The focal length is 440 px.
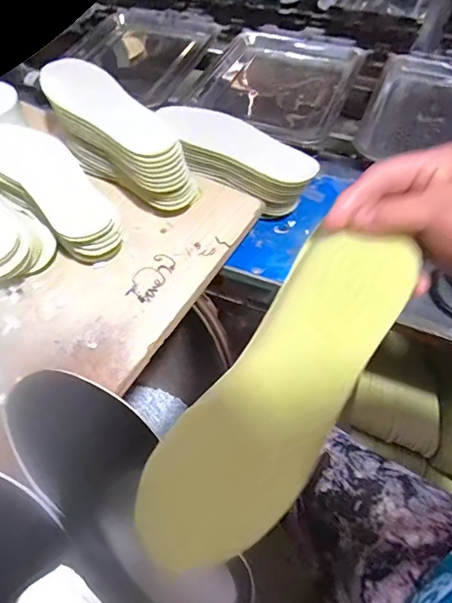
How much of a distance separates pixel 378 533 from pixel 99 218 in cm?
44.2

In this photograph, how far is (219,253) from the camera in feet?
1.843

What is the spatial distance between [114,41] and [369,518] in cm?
105.7

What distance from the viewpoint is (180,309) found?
0.513 metres

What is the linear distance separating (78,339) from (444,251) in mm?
374

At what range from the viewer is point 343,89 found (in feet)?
2.946

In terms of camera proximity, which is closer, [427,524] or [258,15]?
[427,524]

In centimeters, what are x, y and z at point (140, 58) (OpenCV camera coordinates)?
(-19.5, -55.7, 101.6)

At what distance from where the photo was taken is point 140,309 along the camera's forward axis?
19.95 inches

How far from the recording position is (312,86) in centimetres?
85.3

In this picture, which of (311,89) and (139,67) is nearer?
(311,89)

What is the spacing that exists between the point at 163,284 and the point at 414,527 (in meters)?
0.359

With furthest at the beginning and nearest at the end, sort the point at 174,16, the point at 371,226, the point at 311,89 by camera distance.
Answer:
1. the point at 174,16
2. the point at 311,89
3. the point at 371,226

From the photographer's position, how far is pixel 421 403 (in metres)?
0.730

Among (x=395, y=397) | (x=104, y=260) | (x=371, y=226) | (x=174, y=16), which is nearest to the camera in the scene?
(x=371, y=226)

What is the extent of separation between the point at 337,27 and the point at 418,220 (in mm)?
1099

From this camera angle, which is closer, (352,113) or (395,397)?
(395,397)

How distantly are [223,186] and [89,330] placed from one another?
0.940 ft

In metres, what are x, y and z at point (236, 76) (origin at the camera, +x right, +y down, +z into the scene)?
(0.022, -0.468, 0.922)

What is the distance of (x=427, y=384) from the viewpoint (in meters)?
0.717

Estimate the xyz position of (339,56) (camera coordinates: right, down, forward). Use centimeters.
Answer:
(22.9, -49.6, 89.9)

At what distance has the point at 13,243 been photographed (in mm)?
494

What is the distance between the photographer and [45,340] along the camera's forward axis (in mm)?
473
